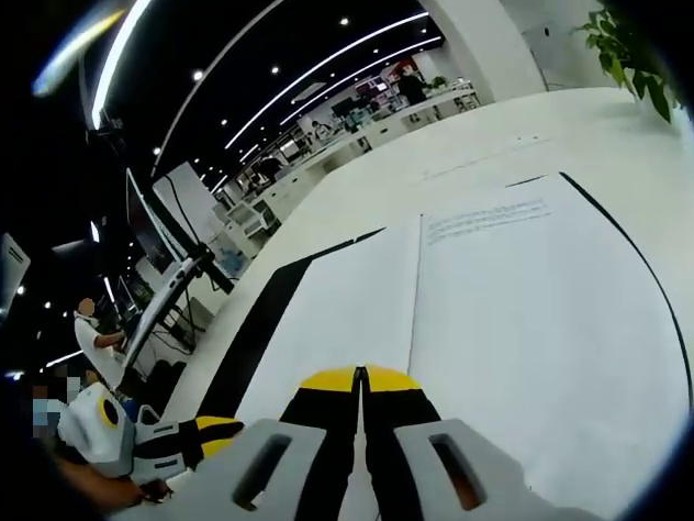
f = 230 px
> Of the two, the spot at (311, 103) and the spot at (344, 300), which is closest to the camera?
The spot at (344, 300)
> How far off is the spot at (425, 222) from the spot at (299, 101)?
660.7 cm
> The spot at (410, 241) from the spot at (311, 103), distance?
666.1 cm
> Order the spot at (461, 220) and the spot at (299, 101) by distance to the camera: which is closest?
The spot at (461, 220)
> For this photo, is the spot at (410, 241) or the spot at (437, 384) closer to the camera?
The spot at (437, 384)
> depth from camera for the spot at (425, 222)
24.4 cm
